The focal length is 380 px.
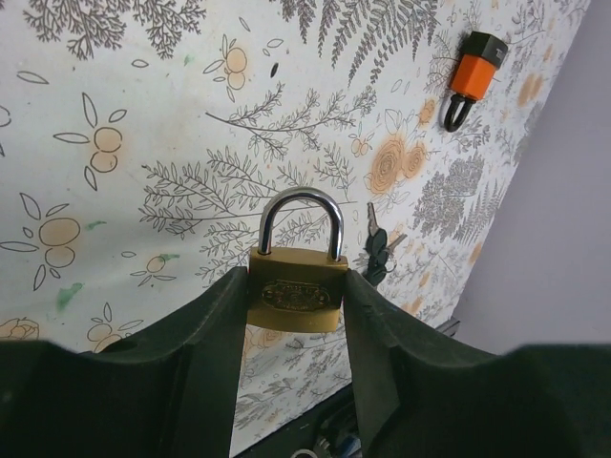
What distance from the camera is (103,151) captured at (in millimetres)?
131

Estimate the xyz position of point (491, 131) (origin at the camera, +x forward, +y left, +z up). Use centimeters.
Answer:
(40.5, -21.0, 11.0)

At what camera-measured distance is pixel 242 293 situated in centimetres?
13.4

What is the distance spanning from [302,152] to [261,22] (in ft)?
0.224

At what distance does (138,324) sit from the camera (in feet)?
0.563

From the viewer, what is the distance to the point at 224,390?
0.106 m

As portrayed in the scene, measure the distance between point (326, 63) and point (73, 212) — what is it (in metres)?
0.135

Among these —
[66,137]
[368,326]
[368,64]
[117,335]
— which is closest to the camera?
[368,326]

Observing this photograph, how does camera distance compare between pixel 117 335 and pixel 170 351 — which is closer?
pixel 170 351

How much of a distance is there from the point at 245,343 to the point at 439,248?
28.7cm

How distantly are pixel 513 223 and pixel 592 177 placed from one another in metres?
0.116

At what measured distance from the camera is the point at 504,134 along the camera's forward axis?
1.452 feet

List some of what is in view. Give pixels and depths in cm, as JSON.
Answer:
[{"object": "padlock", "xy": [297, 297], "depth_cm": 14.1}]

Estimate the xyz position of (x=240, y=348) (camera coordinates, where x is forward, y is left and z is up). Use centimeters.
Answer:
(13.3, 2.1, -4.1)

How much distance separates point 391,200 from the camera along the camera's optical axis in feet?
0.990

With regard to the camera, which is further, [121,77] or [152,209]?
[152,209]

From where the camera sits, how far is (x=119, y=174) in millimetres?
138

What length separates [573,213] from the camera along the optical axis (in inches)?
20.80
